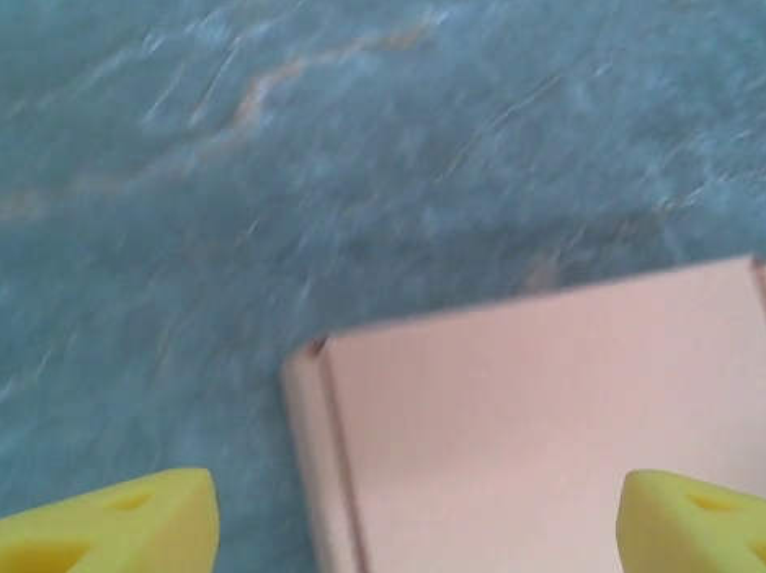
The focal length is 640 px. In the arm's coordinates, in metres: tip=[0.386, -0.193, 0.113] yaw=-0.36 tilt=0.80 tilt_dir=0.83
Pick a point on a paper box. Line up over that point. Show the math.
Paper box: at (547, 439)
Where the gripper would land: (328, 478)
Error right in the image ≈ 0.058 m
Error up in the image ≈ 0.009 m
Image right, in the arm's axes = (cos(yaw), sin(yaw)) = (cos(-0.36), sin(-0.36)) = (0.936, -0.352)
Image up, in the arm's axes = (-sin(yaw), cos(yaw)) = (0.352, 0.936)
Move = error right × image right + error up × image up = 0.058 × (0.936, -0.352) + 0.009 × (0.352, 0.936) = (0.057, -0.012) m
Goal = tip + move = (0.386, -0.193) + (0.057, -0.012) = (0.443, -0.205) m
Distance to move = √(0.057² + (-0.012)²) = 0.058 m
Already lined up (within 0.02 m)? 0.058 ≥ 0.02, so no
